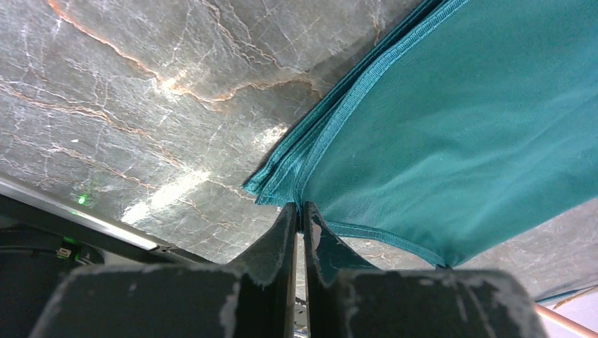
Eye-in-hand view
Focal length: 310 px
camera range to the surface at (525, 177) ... 229 millimeters
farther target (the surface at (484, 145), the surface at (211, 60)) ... The surface at (484, 145)
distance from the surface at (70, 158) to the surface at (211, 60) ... 86 millimeters
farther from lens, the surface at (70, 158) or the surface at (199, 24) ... The surface at (70, 158)
